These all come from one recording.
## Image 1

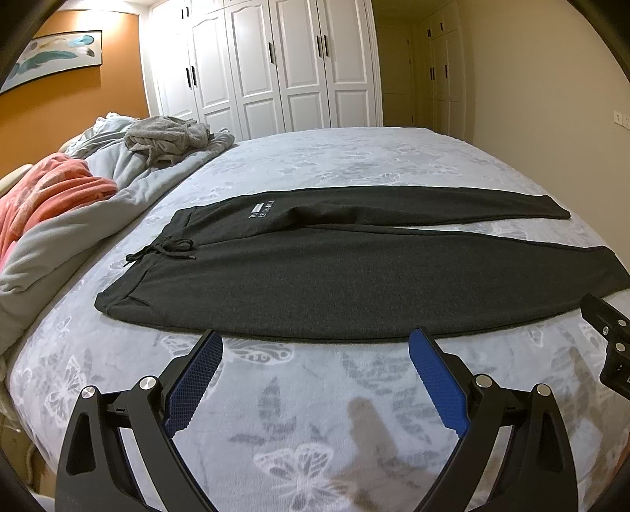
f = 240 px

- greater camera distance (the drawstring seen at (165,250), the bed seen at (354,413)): The drawstring
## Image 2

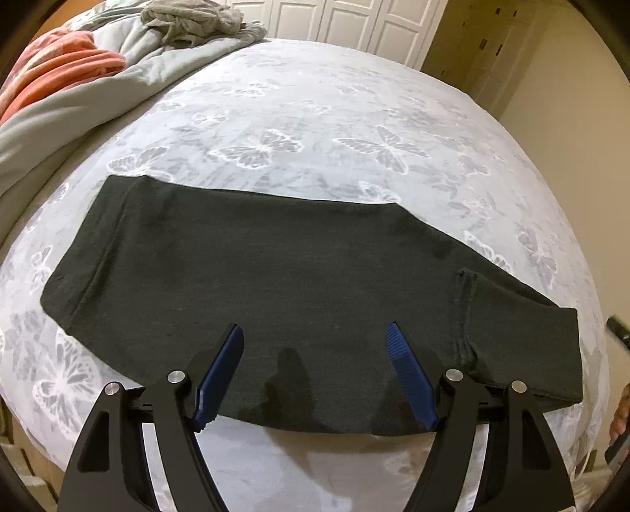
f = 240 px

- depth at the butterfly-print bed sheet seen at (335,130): 345 millimetres
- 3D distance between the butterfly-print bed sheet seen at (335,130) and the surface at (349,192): 153 millimetres
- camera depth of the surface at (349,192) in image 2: 266 millimetres
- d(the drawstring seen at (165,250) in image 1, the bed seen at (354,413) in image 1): 370 millimetres
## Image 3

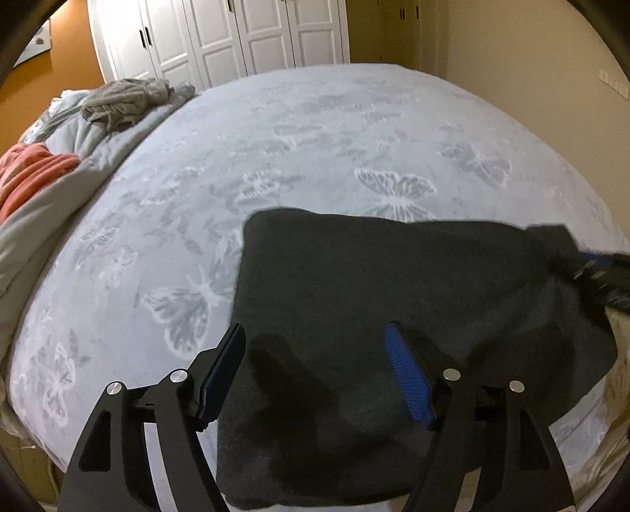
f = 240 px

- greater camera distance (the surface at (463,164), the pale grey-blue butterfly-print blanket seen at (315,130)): The pale grey-blue butterfly-print blanket seen at (315,130)
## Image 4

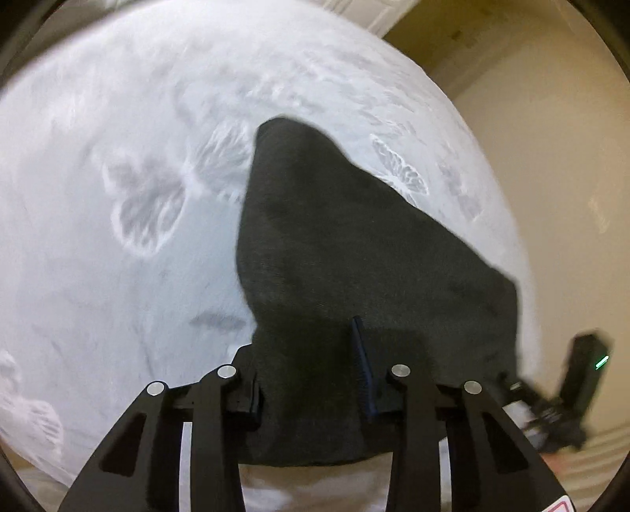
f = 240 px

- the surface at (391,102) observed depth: 365 millimetres
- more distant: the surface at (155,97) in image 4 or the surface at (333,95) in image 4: The surface at (333,95) in image 4
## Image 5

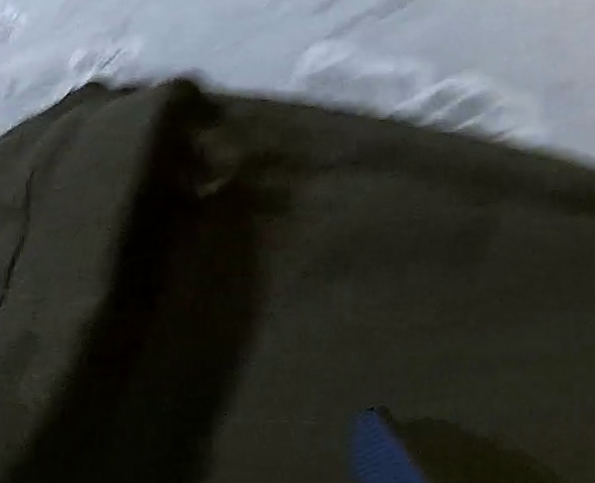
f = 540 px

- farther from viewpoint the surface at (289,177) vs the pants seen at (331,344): The surface at (289,177)
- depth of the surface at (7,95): 291 millimetres
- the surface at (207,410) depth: 151 millimetres
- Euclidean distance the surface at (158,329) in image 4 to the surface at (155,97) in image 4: 191 millimetres
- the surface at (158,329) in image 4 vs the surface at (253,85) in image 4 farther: The surface at (253,85) in image 4
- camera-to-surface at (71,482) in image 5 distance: 131 millimetres
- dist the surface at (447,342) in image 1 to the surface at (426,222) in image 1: 211 millimetres
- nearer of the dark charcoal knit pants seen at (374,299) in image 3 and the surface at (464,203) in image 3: The dark charcoal knit pants seen at (374,299) in image 3
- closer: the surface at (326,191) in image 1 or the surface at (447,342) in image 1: The surface at (447,342) in image 1
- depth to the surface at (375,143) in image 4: 259 millimetres
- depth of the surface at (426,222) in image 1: 342 millimetres
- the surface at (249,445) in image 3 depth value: 101 millimetres
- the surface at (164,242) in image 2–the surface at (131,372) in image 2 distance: 112 millimetres
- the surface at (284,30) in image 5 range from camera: 229 millimetres
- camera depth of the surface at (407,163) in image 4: 279 millimetres
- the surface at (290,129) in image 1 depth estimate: 1953 millimetres
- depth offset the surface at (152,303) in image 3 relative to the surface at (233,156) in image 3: -166 millimetres
